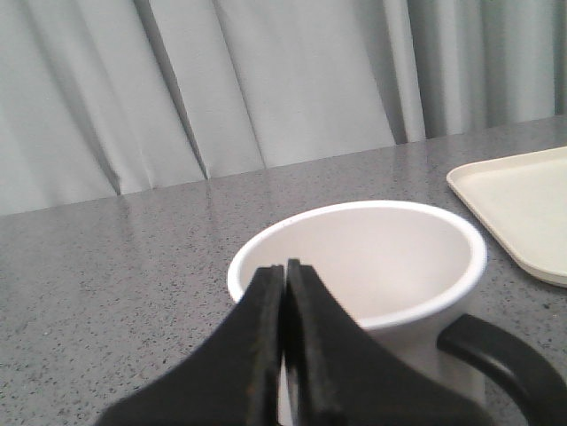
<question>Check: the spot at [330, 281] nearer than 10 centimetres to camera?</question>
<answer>no</answer>
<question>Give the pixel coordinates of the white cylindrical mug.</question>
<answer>[371, 266]</answer>
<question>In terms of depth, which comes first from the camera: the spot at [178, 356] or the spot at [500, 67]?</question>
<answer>the spot at [178, 356]</answer>
